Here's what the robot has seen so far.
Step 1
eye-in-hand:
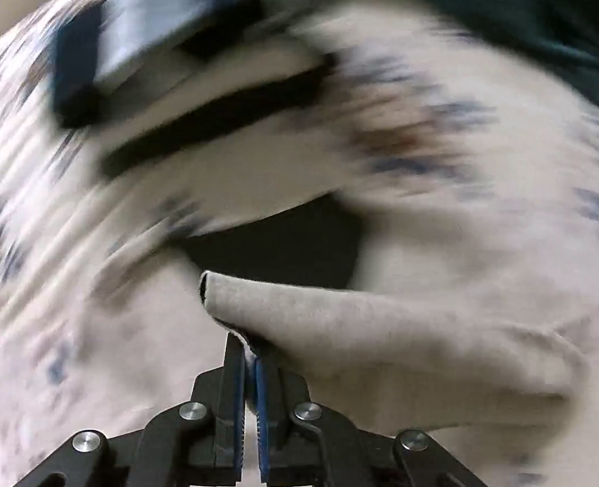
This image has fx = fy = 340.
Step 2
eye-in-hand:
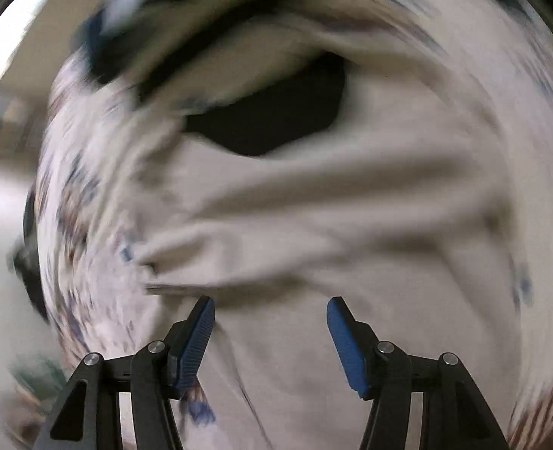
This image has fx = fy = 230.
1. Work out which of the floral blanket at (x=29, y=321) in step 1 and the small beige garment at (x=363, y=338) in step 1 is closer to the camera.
small beige garment
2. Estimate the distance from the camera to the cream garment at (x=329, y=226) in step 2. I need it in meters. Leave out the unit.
0.110
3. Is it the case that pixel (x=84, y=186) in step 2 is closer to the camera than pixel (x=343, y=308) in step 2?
no
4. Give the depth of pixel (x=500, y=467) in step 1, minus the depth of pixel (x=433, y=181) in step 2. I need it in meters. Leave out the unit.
0.051
